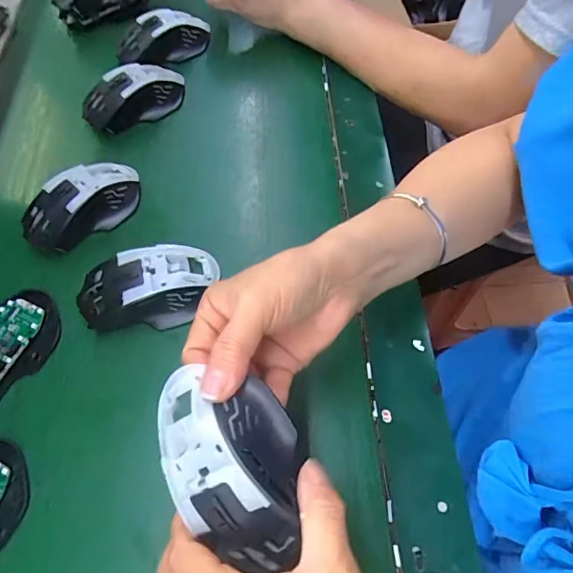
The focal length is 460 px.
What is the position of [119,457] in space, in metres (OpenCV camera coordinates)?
(-0.122, 0.125, 0.332)

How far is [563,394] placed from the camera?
227mm

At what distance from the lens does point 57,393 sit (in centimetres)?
35.7

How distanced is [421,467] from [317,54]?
1.515ft

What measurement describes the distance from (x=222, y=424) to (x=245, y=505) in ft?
0.128

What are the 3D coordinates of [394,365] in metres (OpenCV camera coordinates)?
(0.084, 0.061, 0.353)

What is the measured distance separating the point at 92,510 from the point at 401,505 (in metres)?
0.212

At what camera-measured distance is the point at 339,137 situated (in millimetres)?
471

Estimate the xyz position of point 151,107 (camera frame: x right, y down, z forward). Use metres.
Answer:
(-0.145, -0.193, 0.492)

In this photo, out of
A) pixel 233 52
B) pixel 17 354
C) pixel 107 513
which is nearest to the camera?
pixel 107 513

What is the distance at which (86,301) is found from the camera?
1.239ft

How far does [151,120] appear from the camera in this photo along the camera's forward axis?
1.659 feet

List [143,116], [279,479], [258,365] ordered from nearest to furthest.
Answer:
[279,479] → [258,365] → [143,116]

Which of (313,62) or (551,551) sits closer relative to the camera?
(551,551)

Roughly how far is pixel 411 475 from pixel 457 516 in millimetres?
36

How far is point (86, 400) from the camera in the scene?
13.92 inches

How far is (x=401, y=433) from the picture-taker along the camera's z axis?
1.076ft

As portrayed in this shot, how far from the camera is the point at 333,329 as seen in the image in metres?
0.278

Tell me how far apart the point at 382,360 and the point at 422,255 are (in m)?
0.092

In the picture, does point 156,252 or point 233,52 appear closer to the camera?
point 156,252

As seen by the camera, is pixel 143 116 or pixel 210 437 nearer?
pixel 210 437

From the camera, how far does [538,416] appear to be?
9.59 inches

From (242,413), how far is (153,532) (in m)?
0.140
